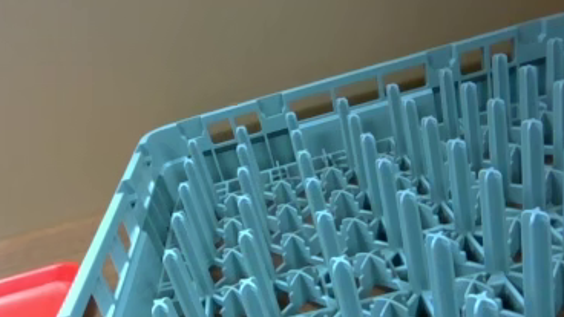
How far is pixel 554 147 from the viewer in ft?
1.507

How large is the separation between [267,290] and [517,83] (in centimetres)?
37.0

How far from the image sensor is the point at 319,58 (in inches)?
22.80

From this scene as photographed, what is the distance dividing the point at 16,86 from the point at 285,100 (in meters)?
0.317

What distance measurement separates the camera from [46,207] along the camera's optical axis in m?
0.629

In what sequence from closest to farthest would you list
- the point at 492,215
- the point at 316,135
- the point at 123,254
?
the point at 492,215
the point at 123,254
the point at 316,135

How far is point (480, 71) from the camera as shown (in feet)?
1.852

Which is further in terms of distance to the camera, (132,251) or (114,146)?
(114,146)

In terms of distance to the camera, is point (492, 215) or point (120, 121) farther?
point (120, 121)

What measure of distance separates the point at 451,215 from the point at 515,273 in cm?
8.6

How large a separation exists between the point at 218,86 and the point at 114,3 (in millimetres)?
146

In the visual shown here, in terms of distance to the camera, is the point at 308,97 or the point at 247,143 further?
the point at 308,97

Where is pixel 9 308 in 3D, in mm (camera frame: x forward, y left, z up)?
(474, 278, -153)

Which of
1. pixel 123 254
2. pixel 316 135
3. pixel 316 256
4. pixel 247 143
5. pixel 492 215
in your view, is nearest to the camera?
pixel 492 215

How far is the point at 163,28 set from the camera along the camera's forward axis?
21.67 inches

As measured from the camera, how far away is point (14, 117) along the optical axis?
0.576 meters

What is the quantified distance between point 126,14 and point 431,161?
1.161 feet

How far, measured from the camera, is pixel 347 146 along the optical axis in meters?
0.529

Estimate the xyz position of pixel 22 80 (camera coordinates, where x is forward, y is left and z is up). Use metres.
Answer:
(0.559, 0.305, 0.092)

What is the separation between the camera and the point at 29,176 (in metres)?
0.608

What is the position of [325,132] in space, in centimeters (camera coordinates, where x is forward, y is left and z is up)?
(56.9, -4.7, 2.9)

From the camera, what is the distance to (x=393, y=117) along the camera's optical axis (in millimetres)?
527

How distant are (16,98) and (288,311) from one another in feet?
1.388
